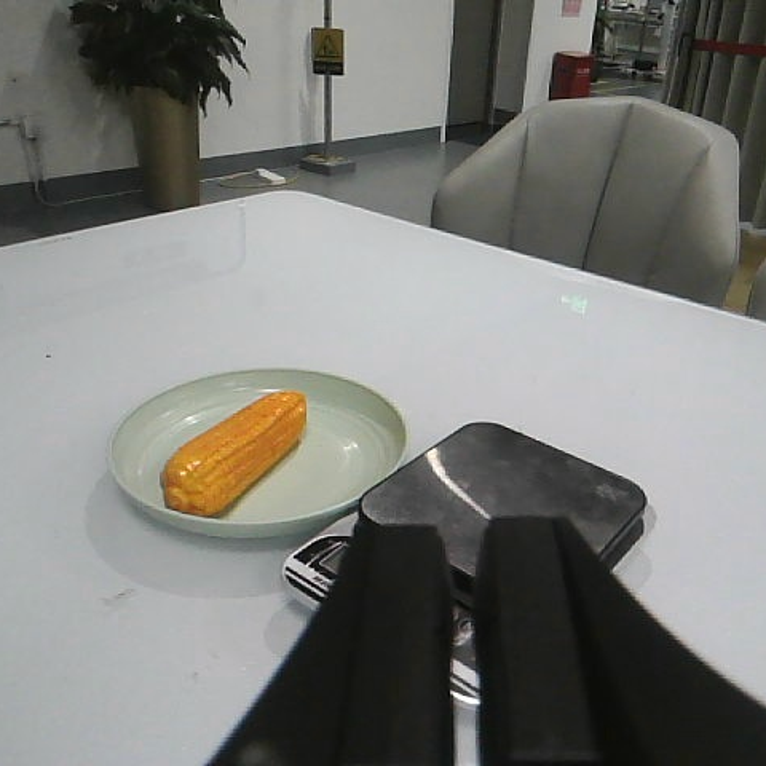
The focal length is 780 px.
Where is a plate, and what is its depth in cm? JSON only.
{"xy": [351, 446], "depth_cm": 57.2}
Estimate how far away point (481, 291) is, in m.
0.895
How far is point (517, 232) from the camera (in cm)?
129.3
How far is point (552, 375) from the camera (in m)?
0.713
